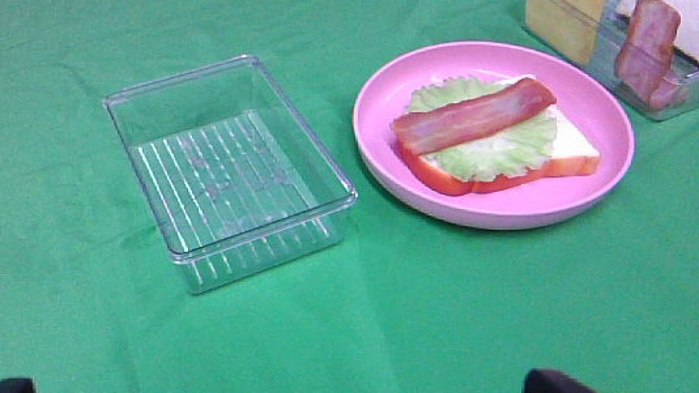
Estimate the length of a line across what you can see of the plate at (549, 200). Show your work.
Physical span ≈ 20.6 cm
Edge pixels: (355, 108), (629, 163)
Span in the image = √((629 − 355)² + (163 − 108)²) = 279 px
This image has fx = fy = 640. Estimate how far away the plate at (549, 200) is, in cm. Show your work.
Distance = focal length × physical span / span in the image = 640 × 20.6 / 279 = 47.3 cm
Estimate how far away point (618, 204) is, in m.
0.483
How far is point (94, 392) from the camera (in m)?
0.400
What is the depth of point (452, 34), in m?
0.638
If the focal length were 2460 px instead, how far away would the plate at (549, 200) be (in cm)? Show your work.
Distance = focal length × physical span / span in the image = 2460 × 20.6 / 279 = 181.6 cm
